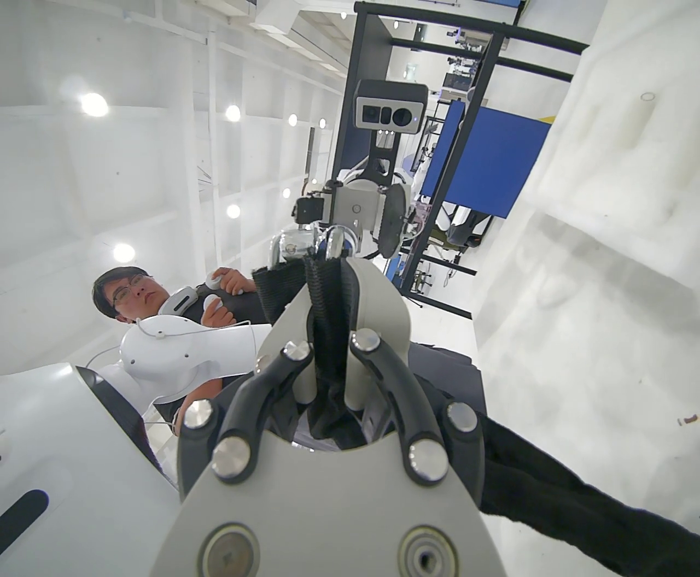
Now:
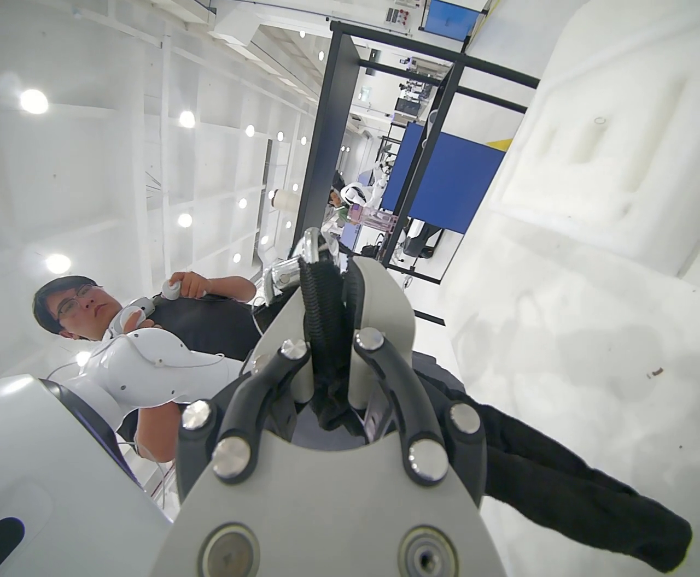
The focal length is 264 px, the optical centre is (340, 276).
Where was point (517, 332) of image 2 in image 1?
[543, 344]
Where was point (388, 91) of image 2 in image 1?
[435, 67]
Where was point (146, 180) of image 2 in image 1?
[198, 173]
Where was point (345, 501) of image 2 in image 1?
on the gripper
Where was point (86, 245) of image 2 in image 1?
[148, 235]
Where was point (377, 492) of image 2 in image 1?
on the gripper
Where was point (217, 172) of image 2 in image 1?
[262, 164]
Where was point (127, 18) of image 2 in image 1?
[173, 17]
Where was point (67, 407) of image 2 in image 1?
[96, 395]
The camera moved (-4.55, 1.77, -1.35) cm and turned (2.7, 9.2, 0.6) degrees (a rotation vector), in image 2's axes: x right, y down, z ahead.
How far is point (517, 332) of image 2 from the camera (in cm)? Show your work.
Match in image 1: (543, 344)
Lens distortion: too large to triangulate
Depth by eye ≈ 33.2 cm
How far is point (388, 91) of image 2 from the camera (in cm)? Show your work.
Match in image 1: (435, 67)
Lens distortion: too large to triangulate
Depth by eye ≈ 495.4 cm
